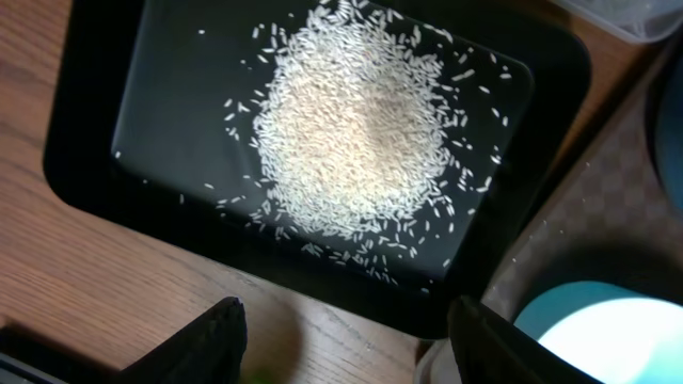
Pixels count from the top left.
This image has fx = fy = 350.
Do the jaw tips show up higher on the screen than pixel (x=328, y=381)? Yes.
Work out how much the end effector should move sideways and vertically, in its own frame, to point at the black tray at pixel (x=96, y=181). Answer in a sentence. Move the gripper 0.16 m to the left and 0.02 m down.
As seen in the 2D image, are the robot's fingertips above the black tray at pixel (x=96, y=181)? No.
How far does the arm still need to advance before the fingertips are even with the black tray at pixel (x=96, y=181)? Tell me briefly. 0.14 m or so.
